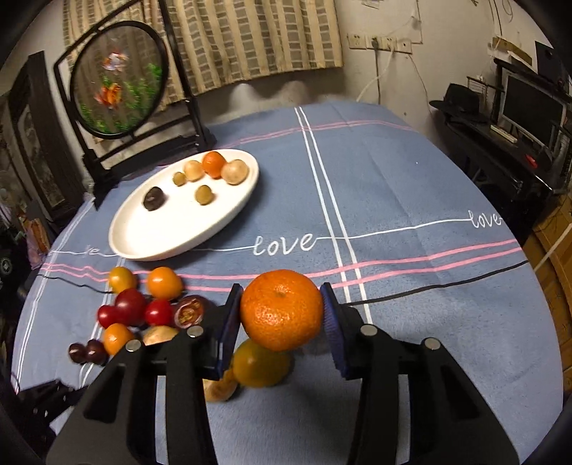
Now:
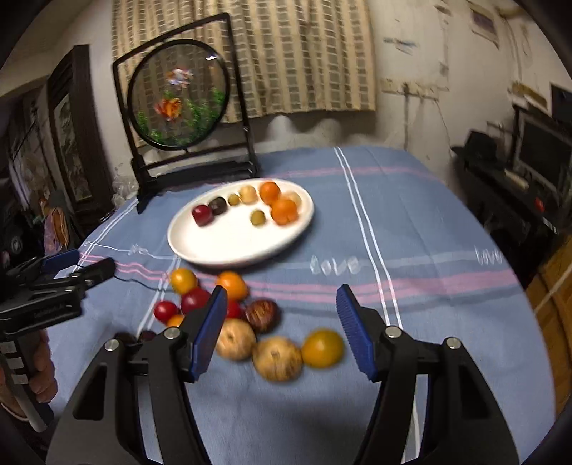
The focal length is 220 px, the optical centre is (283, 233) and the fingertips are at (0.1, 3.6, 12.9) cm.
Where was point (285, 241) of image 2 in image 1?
[224, 220]
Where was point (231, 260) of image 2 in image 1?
[165, 251]
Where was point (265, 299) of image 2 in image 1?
[196, 296]
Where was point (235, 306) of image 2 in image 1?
[164, 308]
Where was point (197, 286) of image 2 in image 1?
[135, 285]
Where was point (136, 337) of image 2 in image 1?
[85, 346]
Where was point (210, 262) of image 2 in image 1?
[141, 257]
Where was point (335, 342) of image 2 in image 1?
[271, 355]
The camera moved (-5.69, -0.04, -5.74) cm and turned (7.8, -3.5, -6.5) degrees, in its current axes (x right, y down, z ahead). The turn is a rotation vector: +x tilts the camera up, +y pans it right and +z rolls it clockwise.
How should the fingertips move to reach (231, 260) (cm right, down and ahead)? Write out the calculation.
Same point in image 1: (165, 251)
Lens distortion: too large to triangulate
Depth by eye ≈ 27.2 cm
Right of the camera ≈ -6.6 cm
Down from the camera ≈ 3.4 cm
From the fingertips = (right, down, depth) - fingertips = (-6.6, 3.4, 27.2) - (0.1, 3.6, 12.9) = (-6.7, -0.2, 14.3) cm
Between the fingers? no
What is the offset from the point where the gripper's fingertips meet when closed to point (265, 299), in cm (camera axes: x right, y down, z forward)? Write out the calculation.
Same point in image 1: (196, 296)
Lens distortion: too large to triangulate
Depth by eye ≈ 23.7 cm
Right of the camera ≈ -1.9 cm
Down from the camera ≈ 7.4 cm
From the fingertips = (right, down, depth) - fingertips = (-1.9, 7.4, 23.7) - (0.1, 3.6, 12.9) = (-2.0, 3.8, 10.8) cm
Between the fingers? no
